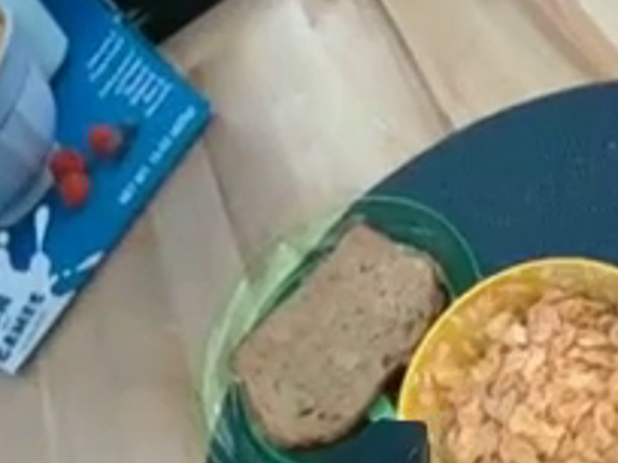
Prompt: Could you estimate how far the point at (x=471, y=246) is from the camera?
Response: 18.5 in or so.

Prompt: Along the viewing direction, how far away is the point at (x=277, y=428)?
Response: Roughly 18.5 in.

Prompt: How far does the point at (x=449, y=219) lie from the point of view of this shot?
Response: About 19.1 in from the camera.

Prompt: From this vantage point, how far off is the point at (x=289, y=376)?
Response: The point at (x=289, y=376) sits about 18.9 in away.

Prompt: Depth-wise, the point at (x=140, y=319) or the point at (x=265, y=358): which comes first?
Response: The point at (x=265, y=358) is nearer the lens.

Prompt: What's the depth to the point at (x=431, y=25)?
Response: The depth is 22.5 in.

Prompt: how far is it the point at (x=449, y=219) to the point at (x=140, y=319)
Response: Roughly 7.5 in in a straight line.

